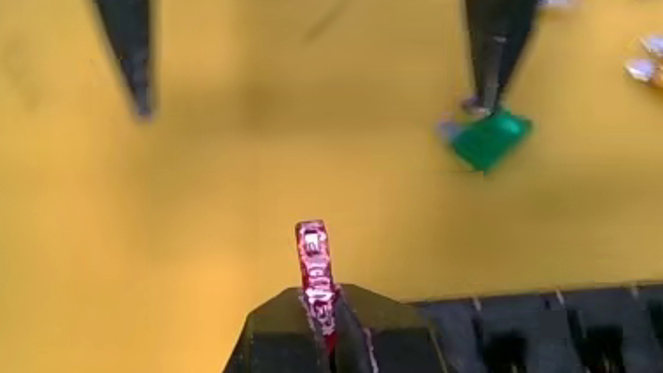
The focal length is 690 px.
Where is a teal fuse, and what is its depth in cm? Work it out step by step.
Location: (487, 140)
Opposite edges: (458, 156), (504, 110)
Size in pixels = sqrt((504 - 458)^2 + (156 - 110)^2) = 65 px
Real size ≈ 1.8 cm
Distance = focal length * real size / size in pixels = 690 * 1.8 / 65 = 19.1 cm
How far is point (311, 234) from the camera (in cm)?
10.9
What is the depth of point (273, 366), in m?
0.072
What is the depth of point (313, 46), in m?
0.196
